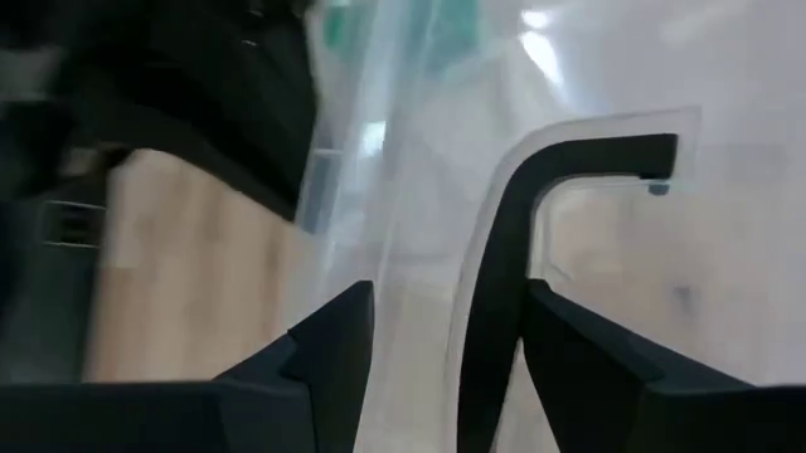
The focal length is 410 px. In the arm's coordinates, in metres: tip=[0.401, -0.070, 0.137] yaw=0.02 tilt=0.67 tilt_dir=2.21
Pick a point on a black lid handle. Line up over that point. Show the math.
Black lid handle: at (500, 263)
Where the gripper would land: (531, 298)
Gap right in the image ~ 0.016 m (measured parallel to the ground, though from here the point appears left of the landing spot)
Gap up in the image ~ 0.007 m
Image right, in the arm's axes = (cos(yaw), sin(yaw)) = (cos(0.02), sin(0.02)) = (1.000, 0.020)
Image up, in the arm's axes = (-sin(yaw), cos(yaw)) = (-0.020, 1.000)
Move = gap right * image right + gap up * image up = 0.016 * (1.000, 0.020) + 0.007 * (-0.020, 1.000) = (0.016, 0.007) m
Goal = tip + move = (0.401, -0.070) + (0.016, 0.007) = (0.417, -0.063) m
Distance to move = sqrt(0.016**2 + 0.007**2) = 0.017 m
Lined up before moving (within 0.02 m)? 0.017 < 0.02, so yes
